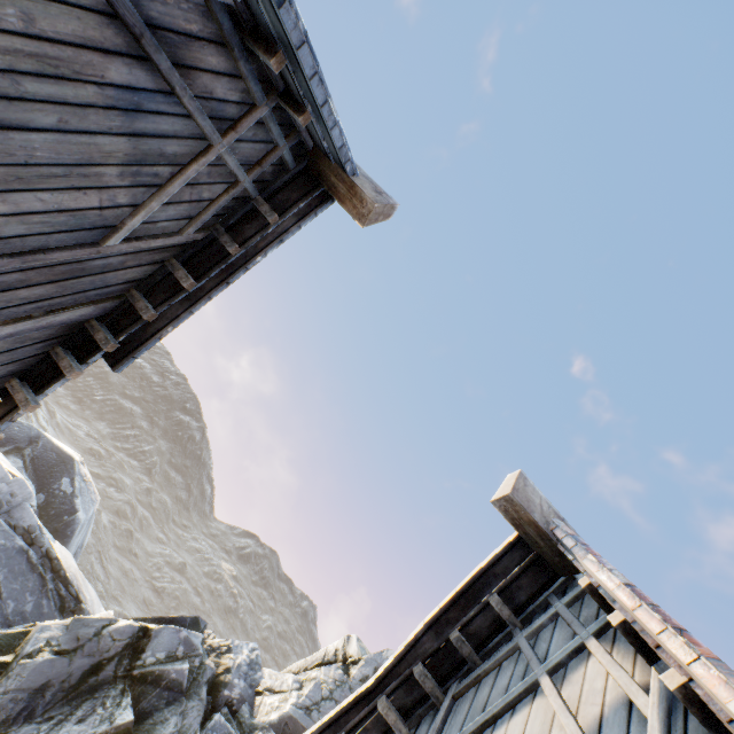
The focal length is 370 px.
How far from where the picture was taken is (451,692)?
2.88 m

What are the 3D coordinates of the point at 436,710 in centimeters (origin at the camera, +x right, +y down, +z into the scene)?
(55, 271, 289)

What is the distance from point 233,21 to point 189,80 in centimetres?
41

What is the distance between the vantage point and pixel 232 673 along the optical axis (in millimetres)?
7887

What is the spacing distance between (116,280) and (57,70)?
148cm

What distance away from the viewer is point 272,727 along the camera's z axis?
7.05 m

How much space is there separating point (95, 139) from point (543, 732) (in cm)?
426

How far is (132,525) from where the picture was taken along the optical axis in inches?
2073

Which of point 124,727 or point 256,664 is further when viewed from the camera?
point 256,664

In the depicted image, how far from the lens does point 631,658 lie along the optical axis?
2.11 m

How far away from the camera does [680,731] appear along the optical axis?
168 centimetres

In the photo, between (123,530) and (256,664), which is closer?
(256,664)

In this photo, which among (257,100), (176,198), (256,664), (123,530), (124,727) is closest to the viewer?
(257,100)

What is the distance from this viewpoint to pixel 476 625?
304 cm

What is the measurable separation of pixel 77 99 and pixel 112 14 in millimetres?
435

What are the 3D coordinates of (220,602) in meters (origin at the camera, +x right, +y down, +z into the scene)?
(-26.20, 42.22, 65.75)

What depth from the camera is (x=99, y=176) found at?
2236 mm

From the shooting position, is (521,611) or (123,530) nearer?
(521,611)

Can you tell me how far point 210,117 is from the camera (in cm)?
242

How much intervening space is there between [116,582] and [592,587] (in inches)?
2001

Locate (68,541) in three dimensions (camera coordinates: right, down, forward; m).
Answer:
(-13.78, 8.06, 16.92)

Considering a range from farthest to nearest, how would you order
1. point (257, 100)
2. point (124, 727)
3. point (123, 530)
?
point (123, 530) > point (124, 727) > point (257, 100)

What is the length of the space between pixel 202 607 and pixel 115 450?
106 ft
